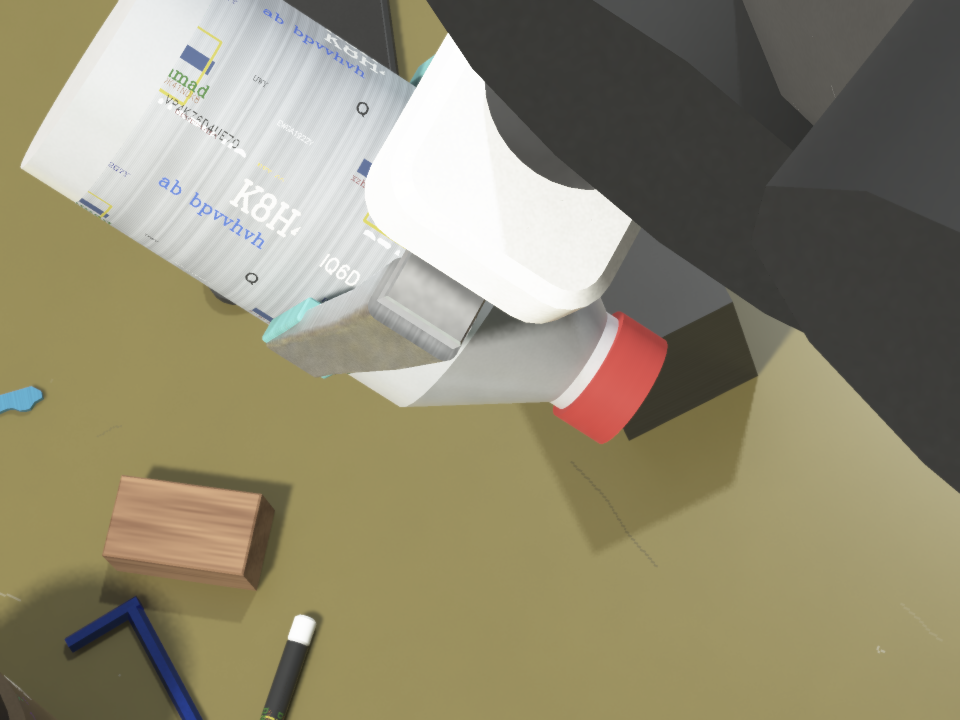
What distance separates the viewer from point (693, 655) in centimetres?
110.0

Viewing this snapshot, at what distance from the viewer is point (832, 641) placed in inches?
43.02

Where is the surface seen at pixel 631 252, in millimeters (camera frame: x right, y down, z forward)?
(47, -34, 1080)

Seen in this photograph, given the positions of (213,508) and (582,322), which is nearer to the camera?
(582,322)

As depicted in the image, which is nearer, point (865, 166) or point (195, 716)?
point (865, 166)

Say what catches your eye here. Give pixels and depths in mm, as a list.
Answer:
- block (188, 532): 1128 mm

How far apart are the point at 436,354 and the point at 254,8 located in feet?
0.433

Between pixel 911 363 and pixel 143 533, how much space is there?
0.784m

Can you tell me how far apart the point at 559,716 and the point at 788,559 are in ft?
0.291

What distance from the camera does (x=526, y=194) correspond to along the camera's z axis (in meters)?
0.680

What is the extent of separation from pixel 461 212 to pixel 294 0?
539mm

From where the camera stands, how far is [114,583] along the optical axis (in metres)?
1.147

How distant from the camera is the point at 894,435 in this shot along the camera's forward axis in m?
1.113

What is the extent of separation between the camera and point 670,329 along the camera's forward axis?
42.06 inches

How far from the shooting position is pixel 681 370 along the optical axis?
1097 mm

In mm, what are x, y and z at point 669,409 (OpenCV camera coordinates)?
(62, 16, 1121)

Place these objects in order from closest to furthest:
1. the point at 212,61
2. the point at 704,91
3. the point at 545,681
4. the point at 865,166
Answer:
the point at 865,166 < the point at 704,91 < the point at 212,61 < the point at 545,681

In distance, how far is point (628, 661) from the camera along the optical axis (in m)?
1.103
